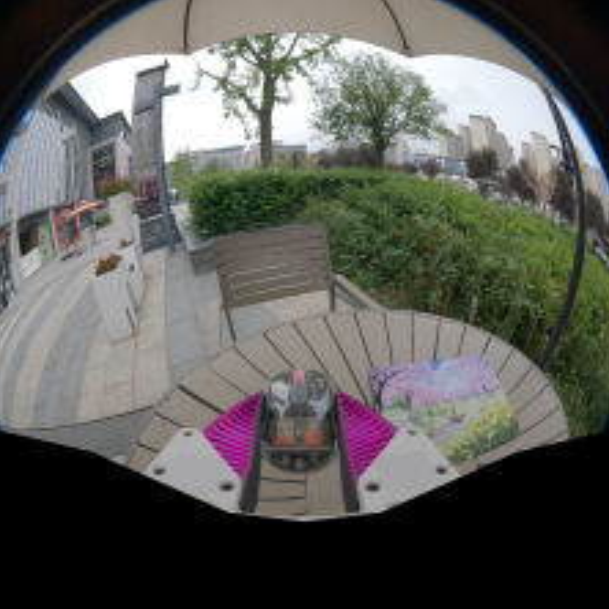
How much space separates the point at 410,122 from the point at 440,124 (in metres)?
0.879

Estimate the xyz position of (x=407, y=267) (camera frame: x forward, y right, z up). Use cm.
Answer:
(201.7, 93.0, 33.5)

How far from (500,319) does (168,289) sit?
337.8cm

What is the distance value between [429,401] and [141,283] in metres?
3.296

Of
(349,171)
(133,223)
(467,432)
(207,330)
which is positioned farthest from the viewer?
(133,223)

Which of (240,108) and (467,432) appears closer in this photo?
(467,432)

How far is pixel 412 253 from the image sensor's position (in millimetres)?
1956

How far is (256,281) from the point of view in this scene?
1.003 meters

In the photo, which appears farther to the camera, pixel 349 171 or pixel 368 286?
pixel 349 171

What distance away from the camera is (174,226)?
4165 mm

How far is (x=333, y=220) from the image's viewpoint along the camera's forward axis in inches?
97.03

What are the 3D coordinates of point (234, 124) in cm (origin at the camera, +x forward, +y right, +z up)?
(399.0, -154.3, 395.3)

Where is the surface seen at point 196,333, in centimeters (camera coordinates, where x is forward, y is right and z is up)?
(188.4, -91.9, -24.4)

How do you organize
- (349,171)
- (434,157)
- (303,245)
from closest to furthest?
(303,245) → (349,171) → (434,157)

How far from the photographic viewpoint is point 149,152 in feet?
11.207

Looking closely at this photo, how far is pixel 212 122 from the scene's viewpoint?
3.766 metres

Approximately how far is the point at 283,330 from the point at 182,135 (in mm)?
5449

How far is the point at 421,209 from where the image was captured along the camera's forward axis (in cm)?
231.5

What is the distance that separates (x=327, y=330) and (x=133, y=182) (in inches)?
218.95

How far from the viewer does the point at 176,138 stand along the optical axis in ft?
11.875

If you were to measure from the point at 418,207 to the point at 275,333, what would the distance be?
2.538 metres

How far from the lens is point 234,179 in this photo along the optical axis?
287.6cm

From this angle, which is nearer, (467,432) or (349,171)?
(467,432)
